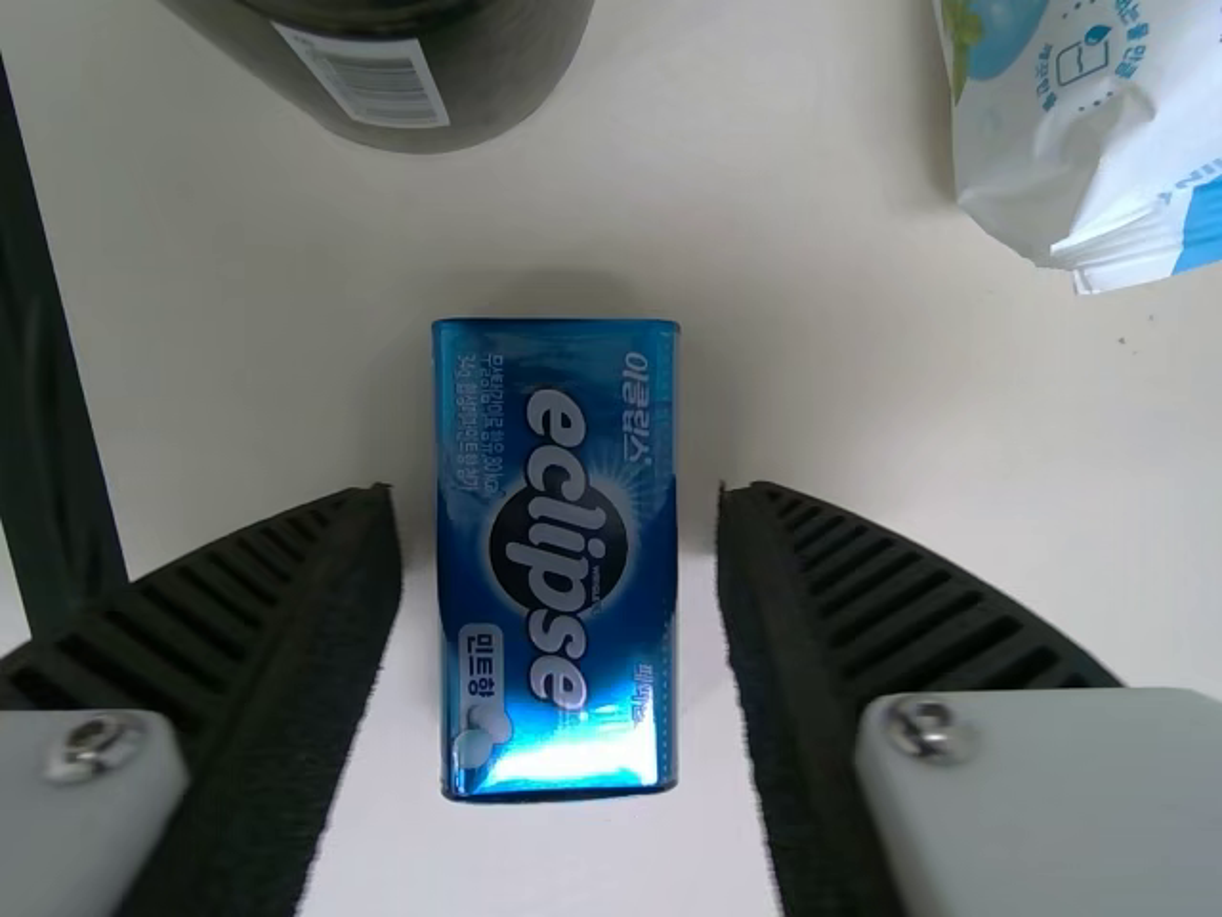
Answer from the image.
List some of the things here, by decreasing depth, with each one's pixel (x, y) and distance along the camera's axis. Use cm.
1. blue mint tin: [558, 524]; 10.6 cm
2. white plastic packet: [1087, 134]; 10.2 cm
3. dark cylindrical container: [394, 75]; 9.2 cm

